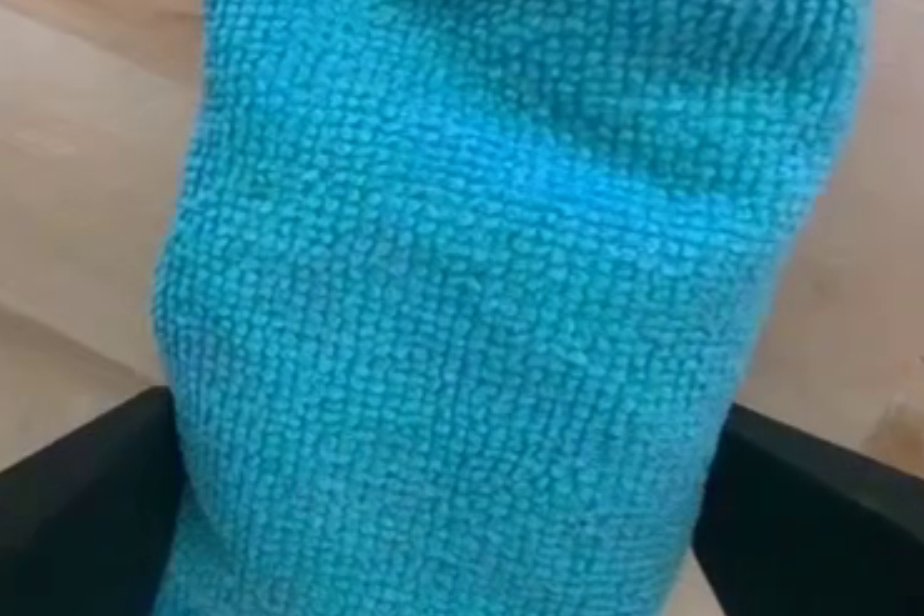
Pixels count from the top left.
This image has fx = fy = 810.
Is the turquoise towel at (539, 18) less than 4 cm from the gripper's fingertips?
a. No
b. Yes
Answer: a
